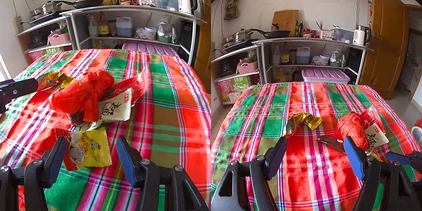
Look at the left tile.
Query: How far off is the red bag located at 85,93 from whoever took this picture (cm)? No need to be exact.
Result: ~15 centimetres
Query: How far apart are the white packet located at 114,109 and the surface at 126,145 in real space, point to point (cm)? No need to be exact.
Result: ~7 centimetres
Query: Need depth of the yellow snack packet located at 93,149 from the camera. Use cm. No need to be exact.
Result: ~13 centimetres
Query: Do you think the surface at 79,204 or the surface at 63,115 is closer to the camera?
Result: the surface at 79,204
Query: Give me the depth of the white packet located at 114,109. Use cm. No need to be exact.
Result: ~16 centimetres
